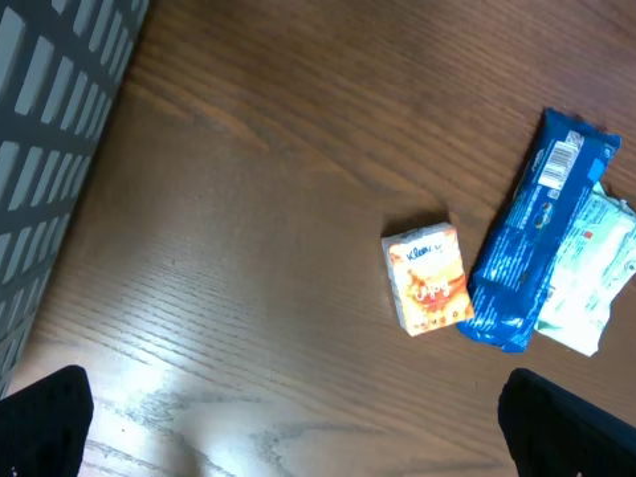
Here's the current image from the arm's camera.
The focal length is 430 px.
Operator: What's the grasp width for the small orange box, in cm? Number only.
Robot: 5.4
Operator: From this vantage point, how far off is the small orange box, in cm? Number only.
Robot: 31.1
Operator: Along the viewing direction, how far away is the blue Oreo pack, in cm? Number only.
Robot: 32.9
